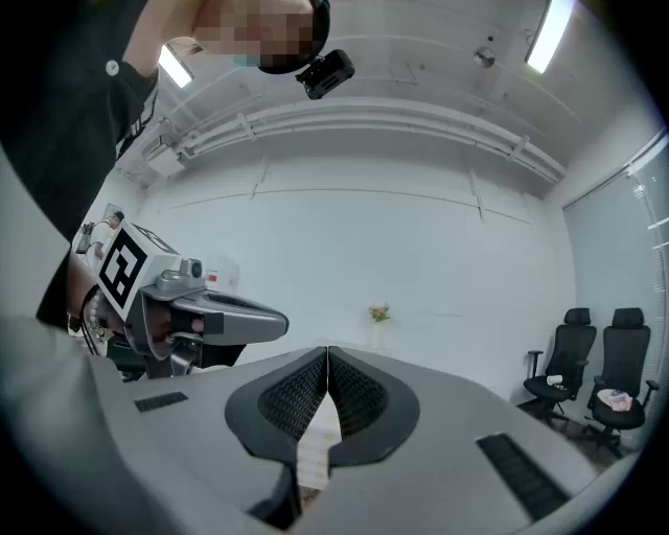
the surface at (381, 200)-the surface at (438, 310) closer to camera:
surface at (438, 310)
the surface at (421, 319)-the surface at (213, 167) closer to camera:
surface at (421, 319)
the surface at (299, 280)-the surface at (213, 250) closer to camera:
surface at (299, 280)
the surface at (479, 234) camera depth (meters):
1.1
